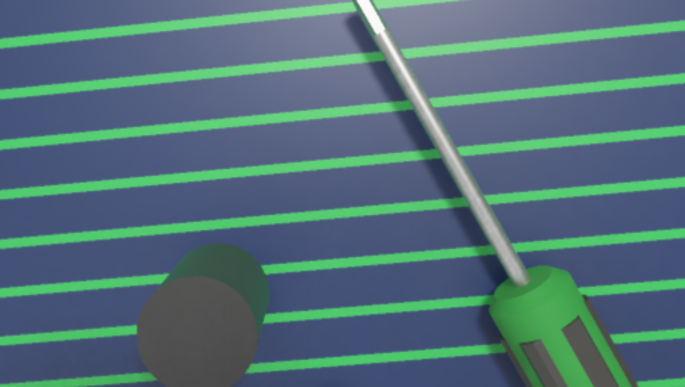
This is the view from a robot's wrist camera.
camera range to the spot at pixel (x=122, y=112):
18.9 cm
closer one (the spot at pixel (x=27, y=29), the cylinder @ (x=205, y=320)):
the cylinder @ (x=205, y=320)
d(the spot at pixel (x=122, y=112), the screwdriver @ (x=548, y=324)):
11.7 cm
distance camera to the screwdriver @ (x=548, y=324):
17.7 cm
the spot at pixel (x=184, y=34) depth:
18.7 cm
